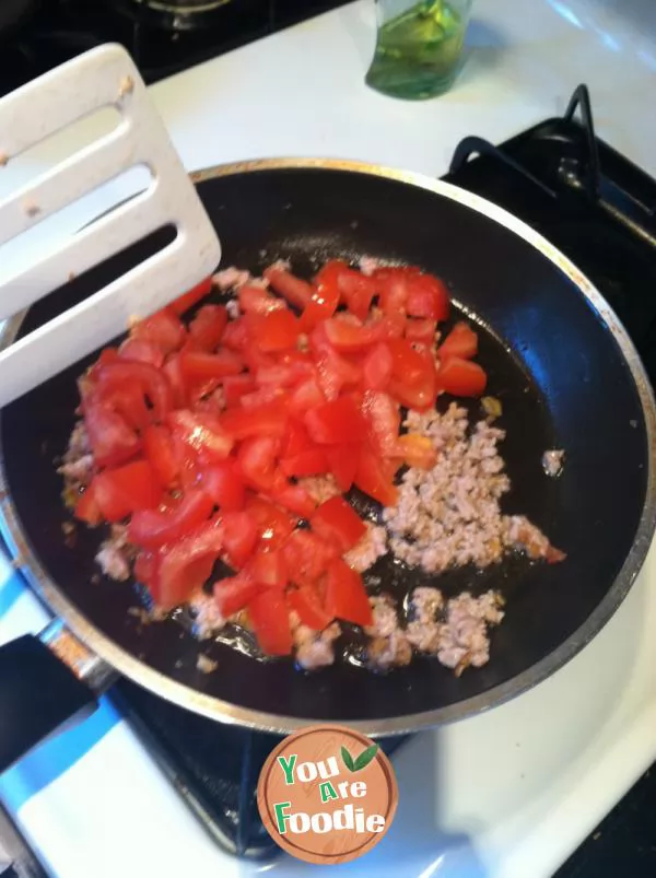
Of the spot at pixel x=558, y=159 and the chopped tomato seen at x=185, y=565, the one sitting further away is the spot at pixel x=558, y=159.
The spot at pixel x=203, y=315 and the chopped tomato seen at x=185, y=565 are 127 millimetres apart.
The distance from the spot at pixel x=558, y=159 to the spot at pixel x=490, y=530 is 212 millimetres.
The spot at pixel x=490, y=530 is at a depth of 515 millimetres.
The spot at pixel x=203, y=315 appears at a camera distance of 544 millimetres.
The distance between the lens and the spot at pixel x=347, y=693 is 469 millimetres.
